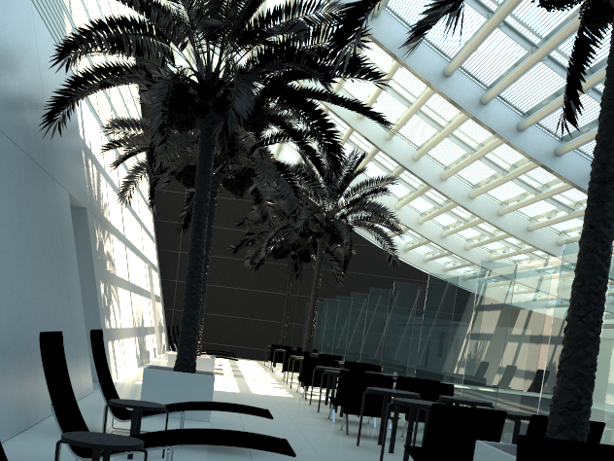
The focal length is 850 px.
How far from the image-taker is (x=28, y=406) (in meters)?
8.97

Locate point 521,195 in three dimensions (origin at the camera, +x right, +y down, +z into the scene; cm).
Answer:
(567, -82, 2395)

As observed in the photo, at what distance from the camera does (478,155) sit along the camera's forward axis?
2180 cm

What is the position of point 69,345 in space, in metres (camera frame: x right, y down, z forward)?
(-3.44, 1.61, 12.08)

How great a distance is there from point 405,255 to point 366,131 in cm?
1299

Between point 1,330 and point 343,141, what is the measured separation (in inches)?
806

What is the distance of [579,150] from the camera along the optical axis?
19.3 metres

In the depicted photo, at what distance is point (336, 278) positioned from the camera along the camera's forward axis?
33710mm

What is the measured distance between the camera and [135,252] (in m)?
25.5

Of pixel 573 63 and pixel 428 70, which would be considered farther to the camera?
pixel 428 70

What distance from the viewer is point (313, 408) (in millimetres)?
15660

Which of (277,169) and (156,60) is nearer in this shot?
(156,60)

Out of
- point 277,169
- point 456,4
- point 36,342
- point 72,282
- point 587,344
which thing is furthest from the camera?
point 277,169

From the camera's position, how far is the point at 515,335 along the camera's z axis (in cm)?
1168

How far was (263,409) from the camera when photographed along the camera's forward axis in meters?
9.65

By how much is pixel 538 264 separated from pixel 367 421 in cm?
458

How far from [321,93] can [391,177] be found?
1322 centimetres

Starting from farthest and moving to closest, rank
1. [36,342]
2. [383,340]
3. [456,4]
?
[383,340] > [36,342] > [456,4]

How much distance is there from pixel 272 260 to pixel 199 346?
19.3 metres

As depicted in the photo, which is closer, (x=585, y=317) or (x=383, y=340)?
(x=585, y=317)

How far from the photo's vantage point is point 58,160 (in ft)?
44.3

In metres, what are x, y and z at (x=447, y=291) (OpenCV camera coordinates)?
(2.40, 1.05, 14.90)

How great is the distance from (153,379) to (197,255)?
1925mm
